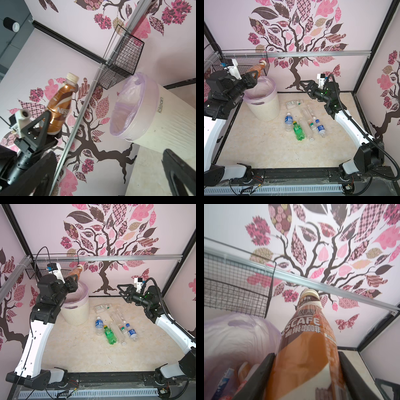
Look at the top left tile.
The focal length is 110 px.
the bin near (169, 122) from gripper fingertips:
32.2 cm.
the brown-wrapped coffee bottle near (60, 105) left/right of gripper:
Left.
